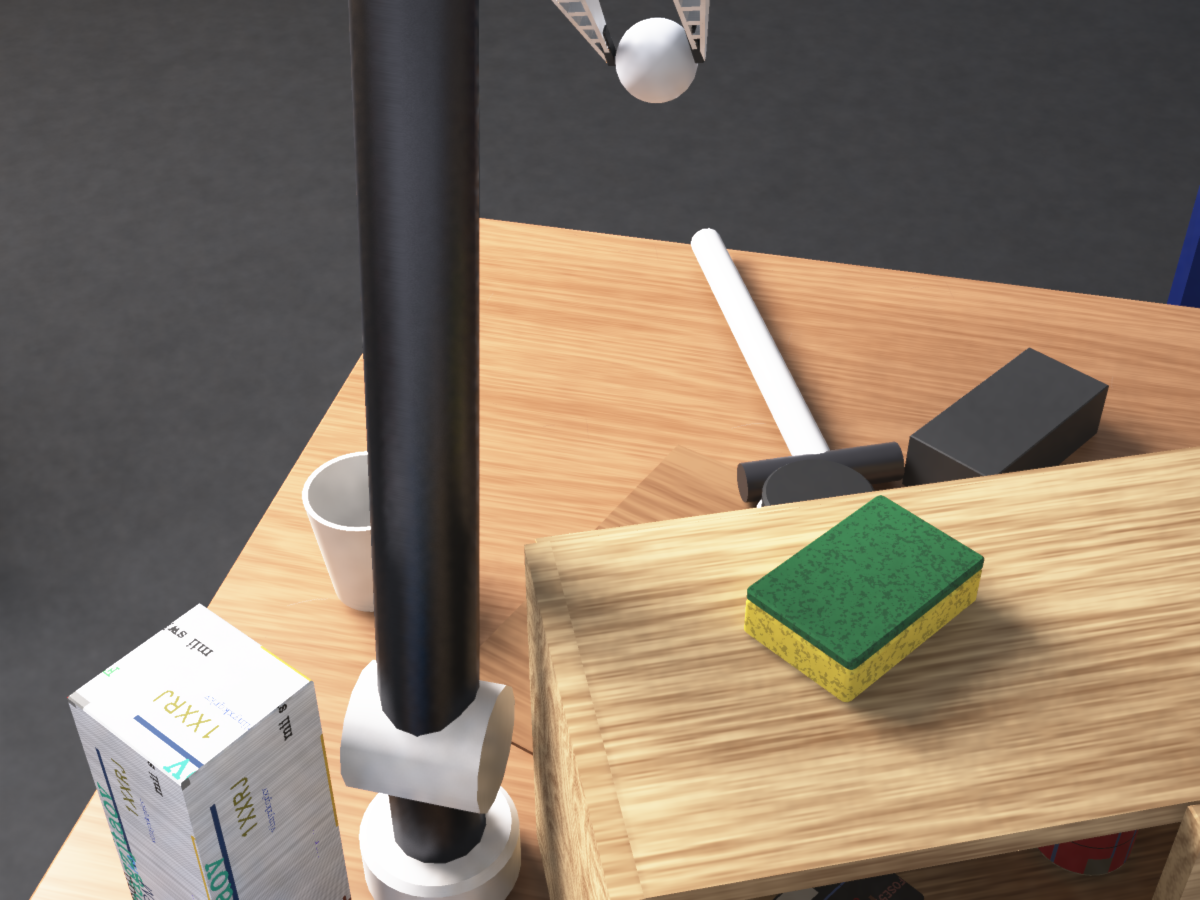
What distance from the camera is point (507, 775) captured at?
874 mm

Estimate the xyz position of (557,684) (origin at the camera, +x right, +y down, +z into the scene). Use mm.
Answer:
(-18, 97, 641)

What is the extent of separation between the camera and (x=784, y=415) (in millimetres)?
1088

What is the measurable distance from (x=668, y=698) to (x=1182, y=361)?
70.4cm

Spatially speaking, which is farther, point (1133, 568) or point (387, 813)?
point (387, 813)

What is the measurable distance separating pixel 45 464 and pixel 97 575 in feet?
0.861

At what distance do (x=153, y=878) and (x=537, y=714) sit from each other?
0.189m

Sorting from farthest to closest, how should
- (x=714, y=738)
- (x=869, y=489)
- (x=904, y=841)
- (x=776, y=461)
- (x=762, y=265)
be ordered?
(x=762, y=265)
(x=776, y=461)
(x=869, y=489)
(x=714, y=738)
(x=904, y=841)

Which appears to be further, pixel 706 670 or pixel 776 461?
pixel 776 461

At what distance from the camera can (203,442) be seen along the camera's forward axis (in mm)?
2253

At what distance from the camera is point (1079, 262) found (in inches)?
103.28

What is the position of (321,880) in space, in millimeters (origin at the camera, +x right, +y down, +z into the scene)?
(-130, 201, 725)

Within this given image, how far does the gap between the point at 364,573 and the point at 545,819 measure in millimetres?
233

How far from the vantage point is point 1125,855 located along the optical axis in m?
0.798

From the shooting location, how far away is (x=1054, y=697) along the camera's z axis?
2.080 ft

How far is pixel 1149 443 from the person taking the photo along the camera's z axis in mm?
1102

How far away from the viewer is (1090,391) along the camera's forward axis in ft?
3.532

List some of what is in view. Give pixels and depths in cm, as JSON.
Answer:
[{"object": "hammer", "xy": [779, 384], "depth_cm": 111.0}, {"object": "ball", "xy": [655, 61], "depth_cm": 104.2}]
